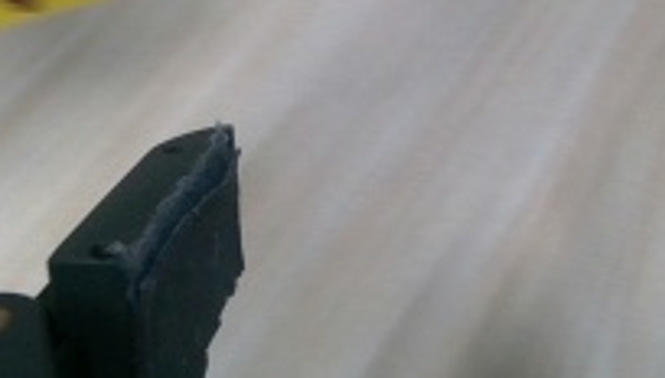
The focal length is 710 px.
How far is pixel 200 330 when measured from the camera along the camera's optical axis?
0.088 metres

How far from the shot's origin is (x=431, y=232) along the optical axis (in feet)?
0.498

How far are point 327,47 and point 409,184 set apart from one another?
4.4 cm

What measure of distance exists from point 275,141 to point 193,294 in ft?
0.279

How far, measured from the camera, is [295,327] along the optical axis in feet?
0.481

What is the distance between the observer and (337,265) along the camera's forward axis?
0.151 meters

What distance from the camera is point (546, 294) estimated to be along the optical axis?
0.143 meters

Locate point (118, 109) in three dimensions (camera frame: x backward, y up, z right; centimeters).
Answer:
(-17.6, 2.0, -5.1)

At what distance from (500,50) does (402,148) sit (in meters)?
0.037

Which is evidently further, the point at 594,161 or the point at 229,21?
the point at 229,21

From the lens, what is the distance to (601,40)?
16.9 centimetres

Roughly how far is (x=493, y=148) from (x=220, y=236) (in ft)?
0.279

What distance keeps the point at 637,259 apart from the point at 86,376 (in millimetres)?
113

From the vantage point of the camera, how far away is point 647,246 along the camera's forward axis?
0.475 feet

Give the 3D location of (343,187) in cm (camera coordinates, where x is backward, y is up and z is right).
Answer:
(-15.9, 0.1, 0.3)

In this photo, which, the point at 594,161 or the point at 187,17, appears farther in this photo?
the point at 187,17

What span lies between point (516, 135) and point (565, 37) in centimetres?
3.2

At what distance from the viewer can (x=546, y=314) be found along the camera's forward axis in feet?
0.463

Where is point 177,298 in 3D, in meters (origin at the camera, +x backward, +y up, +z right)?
(-0.080, -0.012, -0.017)

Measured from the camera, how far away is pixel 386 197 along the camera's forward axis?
0.516 ft
